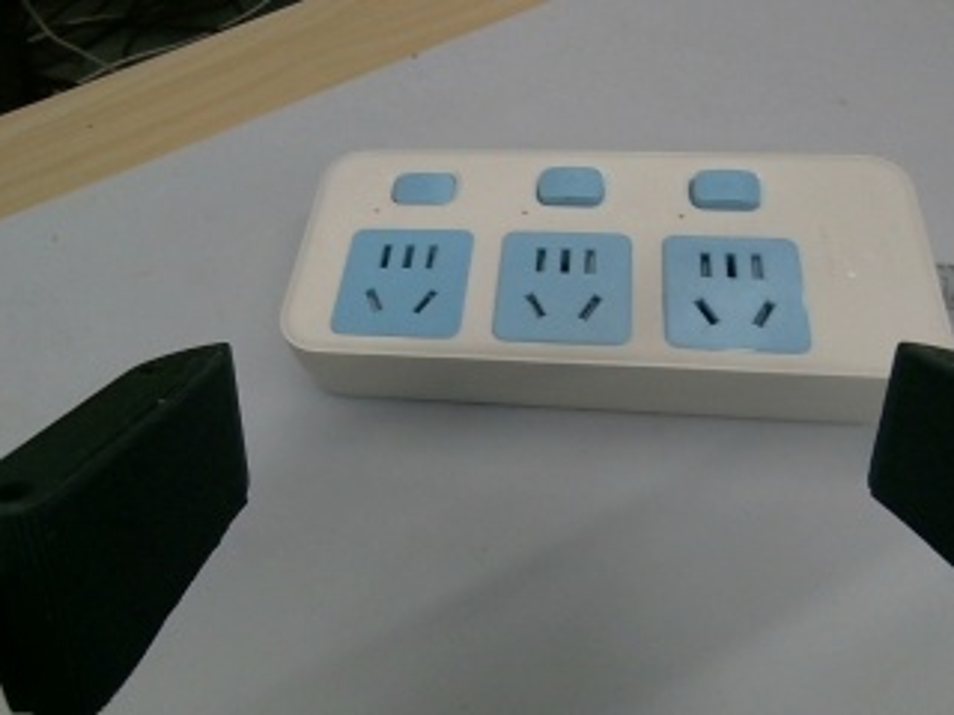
Input: The power strip seen at (696, 284) — real length?
1) 16.3 cm
2) 10.7 cm
Output: 1) 16.3 cm
Input: I'm about to grab the power strip seen at (696, 284). How wide is it?
1) 11.4 cm
2) 7.3 cm
3) 17.7 cm
Output: 2) 7.3 cm
